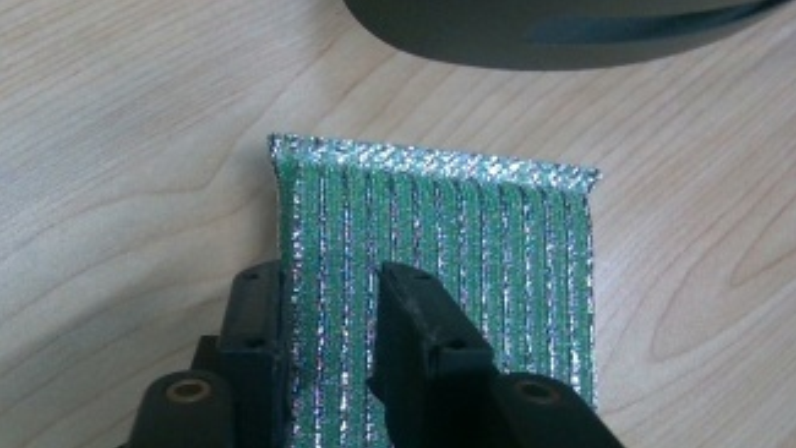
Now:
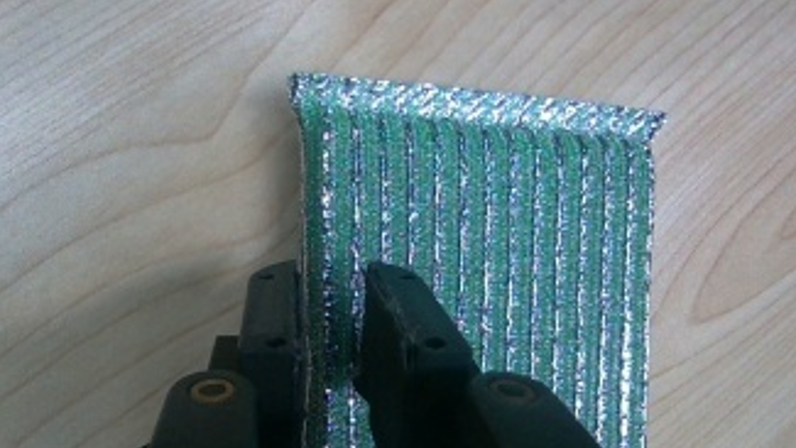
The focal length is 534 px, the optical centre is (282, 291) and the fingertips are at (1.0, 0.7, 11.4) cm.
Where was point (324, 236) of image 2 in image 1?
[294, 266]
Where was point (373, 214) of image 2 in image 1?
[337, 248]
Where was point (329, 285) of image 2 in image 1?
[298, 307]
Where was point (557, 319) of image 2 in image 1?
[507, 345]
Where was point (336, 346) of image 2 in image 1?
[304, 359]
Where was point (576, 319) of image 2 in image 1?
[525, 346]
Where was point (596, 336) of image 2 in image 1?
[545, 362]
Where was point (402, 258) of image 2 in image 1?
[364, 286]
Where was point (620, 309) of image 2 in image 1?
[567, 339]
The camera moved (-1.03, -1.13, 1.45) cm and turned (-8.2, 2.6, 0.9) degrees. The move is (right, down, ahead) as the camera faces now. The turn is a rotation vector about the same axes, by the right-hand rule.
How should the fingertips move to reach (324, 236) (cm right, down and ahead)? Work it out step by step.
Match in image 1: (294, 266)
Lens distortion: small
Without the rotation = (294, 266) rotated by (8.2, -2.6, -0.9) degrees = (269, 188)
Shift in x = 269 − 324 = -55 px
Pixels from centre = 269 − 282 = -13 px
Depth = (focal length × move right − pixels from centre × move ahead) / shift = (534 × (-1.03) − (-13) × 1.45) / (-55) = (-550.02 − (-18.85)) / (-55) = -531.17 / (-55) = 9.7 cm
Right of the camera = (x − centre x) × depth / focal length = (324 − 282) × 9.7 / 534 = 0.8 cm
Down from the camera = (y − centre y) × depth / focal length = (236 − 291) × 9.7 / 534 = -1.0 cm
From the fingertips = (right, down, depth) − fingertips = (0.8, -1.0, 9.7) − (1.0, 0.7, 11.4) = (-0.2, -1.7, -1.7) cm
Would the fingertips close on that exact spot? no
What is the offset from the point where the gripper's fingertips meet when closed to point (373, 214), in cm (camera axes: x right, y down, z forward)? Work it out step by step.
Match in image 1: (337, 248)
Lens distortion: small
Without the rotation = (337, 248) rotated by (8.2, -2.6, -0.9) degrees = (312, 169)
Shift in x = 312 − 373 = -61 px
Pixels from centre = 312 − 282 = 30 px
Depth = (focal length × move right − pixels from centre × move ahead) / shift = (534 × (-1.03) − 30 × 1.45) / (-61) = (-550.02 − 43.5) / (-61) = -593.52 / (-61) = 9.7 cm
Right of the camera = (x − centre x) × depth / focal length = (373 − 282) × 9.7 / 534 = 1.7 cm
Down from the camera = (y − centre y) × depth / focal length = (214 − 291) × 9.7 / 534 = -1.4 cm
From the fingertips = (right, down, depth) − fingertips = (1.7, -1.4, 9.7) − (1.0, 0.7, 11.4) = (0.7, -2.1, -1.7) cm
Would the fingertips close on that exact spot? no
